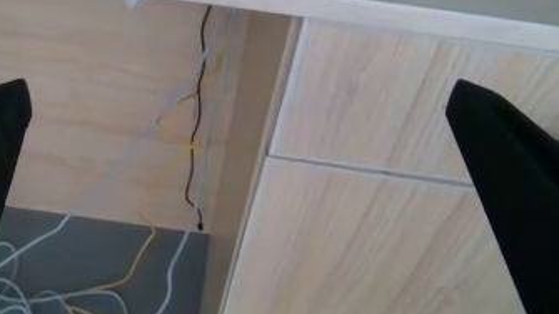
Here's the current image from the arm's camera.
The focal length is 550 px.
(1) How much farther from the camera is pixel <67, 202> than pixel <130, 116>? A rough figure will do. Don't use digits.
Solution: twenty centimetres
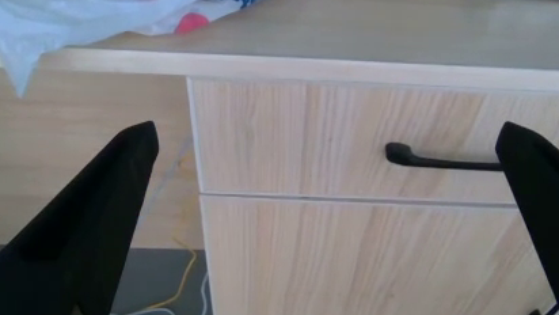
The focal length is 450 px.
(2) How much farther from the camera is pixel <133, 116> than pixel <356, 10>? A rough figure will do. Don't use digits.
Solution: fifty-nine centimetres
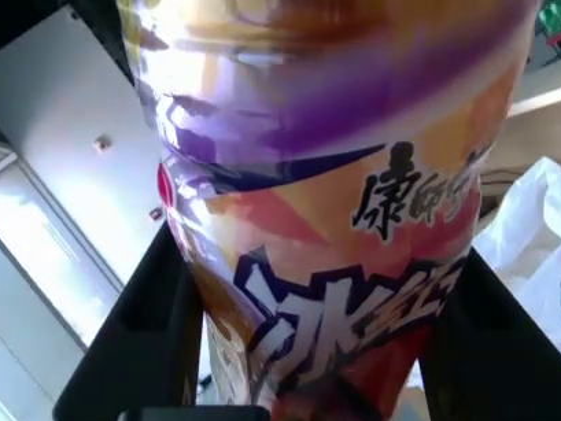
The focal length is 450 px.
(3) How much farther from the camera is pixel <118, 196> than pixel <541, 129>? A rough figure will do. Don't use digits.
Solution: three hundred forty-seven centimetres
